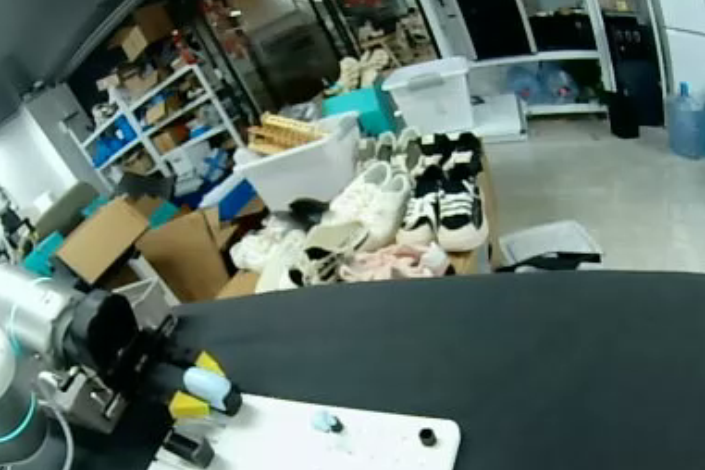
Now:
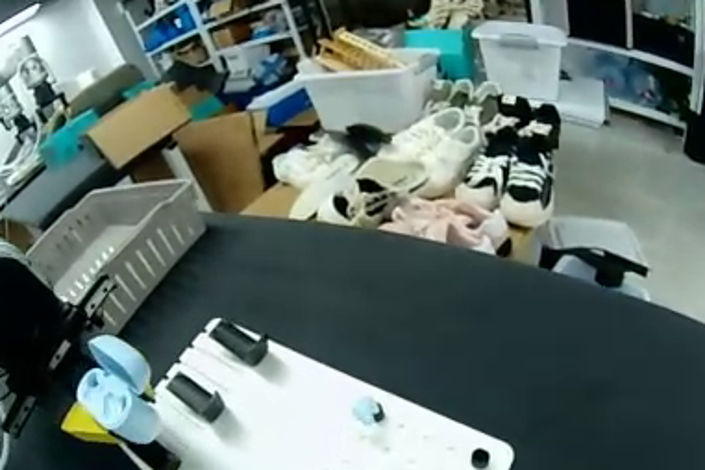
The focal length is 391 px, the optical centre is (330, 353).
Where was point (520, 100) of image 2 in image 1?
[439, 137]
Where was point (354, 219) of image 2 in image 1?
[309, 286]
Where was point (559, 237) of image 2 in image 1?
[512, 254]
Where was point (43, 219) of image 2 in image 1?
hidden
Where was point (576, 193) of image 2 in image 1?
[518, 208]
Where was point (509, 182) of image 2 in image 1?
[441, 215]
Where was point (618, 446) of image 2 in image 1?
[558, 395]
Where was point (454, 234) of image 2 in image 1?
[397, 275]
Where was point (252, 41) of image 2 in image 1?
[191, 141]
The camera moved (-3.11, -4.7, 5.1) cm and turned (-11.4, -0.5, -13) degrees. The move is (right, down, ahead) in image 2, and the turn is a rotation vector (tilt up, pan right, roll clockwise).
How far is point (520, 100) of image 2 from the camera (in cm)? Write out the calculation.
In image 1: (439, 137)
Lens distortion: too large to triangulate
Depth ≈ 81.0 cm
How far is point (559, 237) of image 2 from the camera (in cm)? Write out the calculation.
In image 1: (512, 254)
Lens distortion: too large to triangulate
Depth ≈ 125.7 cm
